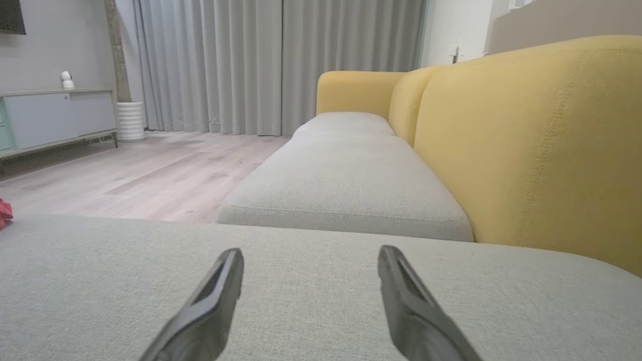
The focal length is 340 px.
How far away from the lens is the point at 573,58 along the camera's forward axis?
0.569 m

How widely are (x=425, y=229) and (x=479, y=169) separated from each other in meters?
0.206

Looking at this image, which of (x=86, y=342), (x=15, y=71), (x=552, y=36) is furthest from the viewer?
(x=15, y=71)

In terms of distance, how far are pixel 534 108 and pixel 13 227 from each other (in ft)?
2.822

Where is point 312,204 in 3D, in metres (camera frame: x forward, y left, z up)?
(0.714, 0.018, -0.053)

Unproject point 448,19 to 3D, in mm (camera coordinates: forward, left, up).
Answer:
(2549, -885, 1115)

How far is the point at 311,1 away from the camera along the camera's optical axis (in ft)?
11.874

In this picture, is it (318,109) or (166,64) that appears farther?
(166,64)

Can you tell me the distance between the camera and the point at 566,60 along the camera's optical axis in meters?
0.578

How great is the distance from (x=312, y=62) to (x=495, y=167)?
333.5cm

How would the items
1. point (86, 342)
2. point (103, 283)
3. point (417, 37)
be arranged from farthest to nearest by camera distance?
1. point (417, 37)
2. point (103, 283)
3. point (86, 342)

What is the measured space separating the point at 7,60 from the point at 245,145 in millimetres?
1844

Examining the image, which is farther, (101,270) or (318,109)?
(318,109)

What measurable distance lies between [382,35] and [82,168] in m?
2.980

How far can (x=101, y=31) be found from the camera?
3282 millimetres

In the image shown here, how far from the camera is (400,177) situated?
873mm

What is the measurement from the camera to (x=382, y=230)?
68.0cm

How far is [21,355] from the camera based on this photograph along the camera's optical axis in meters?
0.230

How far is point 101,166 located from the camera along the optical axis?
2.338m

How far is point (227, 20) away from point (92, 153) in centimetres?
195.3

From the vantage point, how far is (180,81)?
3935mm

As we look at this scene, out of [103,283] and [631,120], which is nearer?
[103,283]

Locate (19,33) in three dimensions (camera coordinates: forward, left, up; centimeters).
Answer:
(234.8, 211.4, 103.9)
